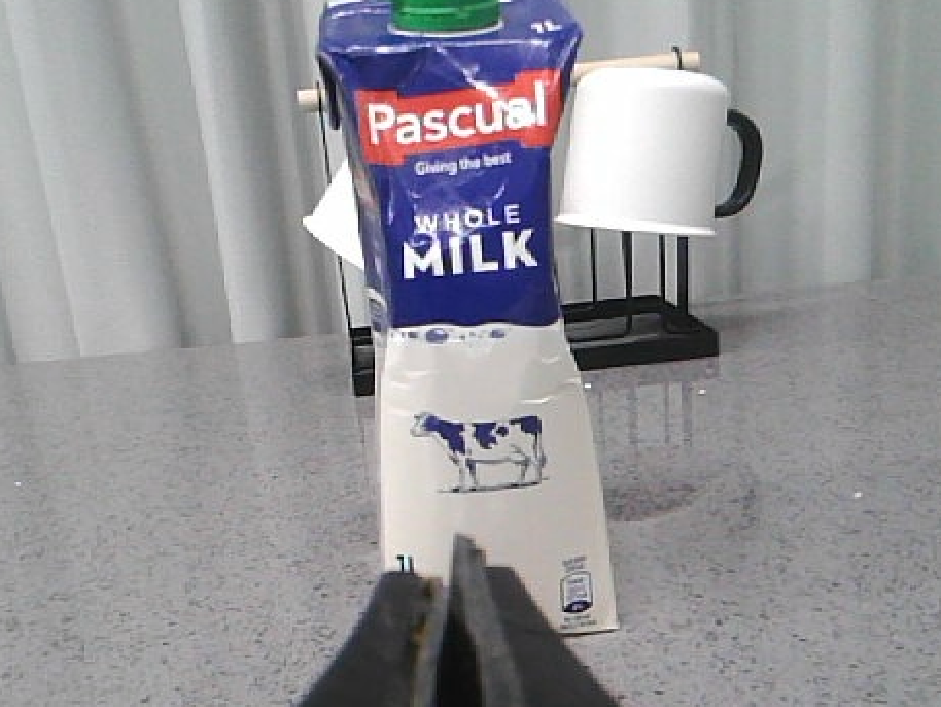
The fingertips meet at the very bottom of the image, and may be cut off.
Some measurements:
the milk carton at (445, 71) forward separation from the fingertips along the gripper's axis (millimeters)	185
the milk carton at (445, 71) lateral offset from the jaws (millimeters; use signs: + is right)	3
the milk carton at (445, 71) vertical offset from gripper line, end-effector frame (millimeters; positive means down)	-60
